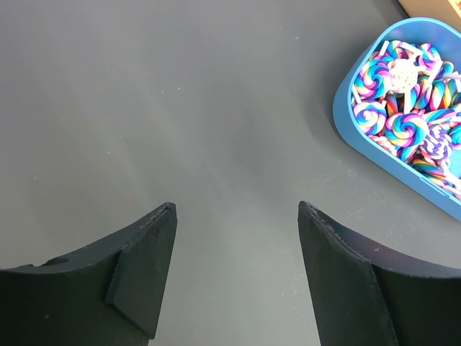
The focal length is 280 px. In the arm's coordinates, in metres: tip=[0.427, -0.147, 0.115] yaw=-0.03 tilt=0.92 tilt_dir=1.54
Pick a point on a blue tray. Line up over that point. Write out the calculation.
Blue tray: at (413, 30)
Spot straight below the gripper: (237, 200)
Offset right in the picture ≈ 0.134 m
Offset up in the picture ≈ 0.129 m
Picture right, in the arm's axes = (cos(yaw), sin(yaw)) = (cos(-0.03), sin(-0.03)) = (1.000, -0.030)
Picture up, in the arm's axes = (-sin(yaw), cos(yaw)) = (0.030, 1.000)
Move = offset right × picture right + offset up × picture up = 0.134 × (1.000, -0.030) + 0.129 × (0.030, 1.000) = (0.138, 0.125) m
Target = tip + move = (0.427, -0.147) + (0.138, 0.125) = (0.565, -0.022) m
Distance to move = √(0.138² + 0.125²) = 0.186 m
Lined up before moving (within 0.02 m)? 0.186 ≥ 0.02, so no
